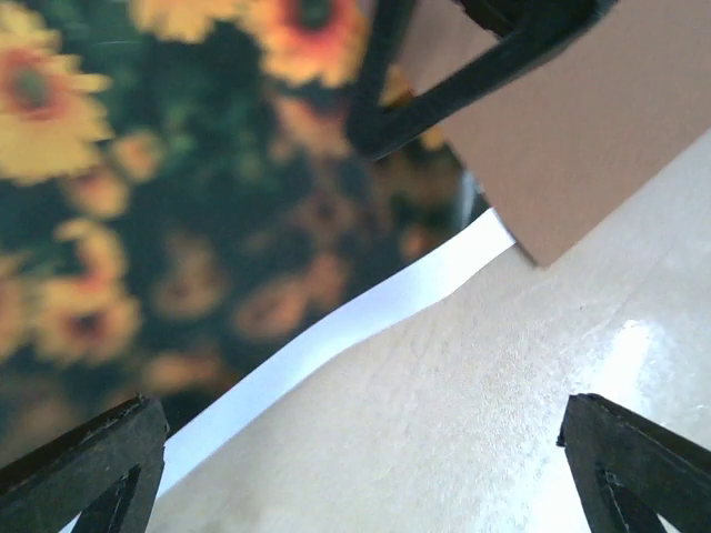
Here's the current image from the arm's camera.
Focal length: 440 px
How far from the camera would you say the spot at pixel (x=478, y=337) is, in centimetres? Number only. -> 20.2
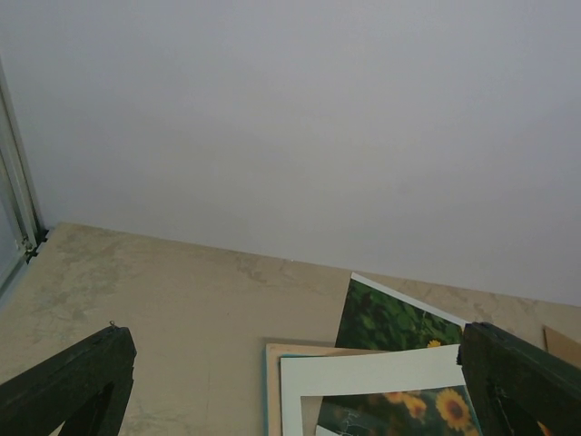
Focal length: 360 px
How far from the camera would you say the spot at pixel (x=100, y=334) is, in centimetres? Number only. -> 8.5
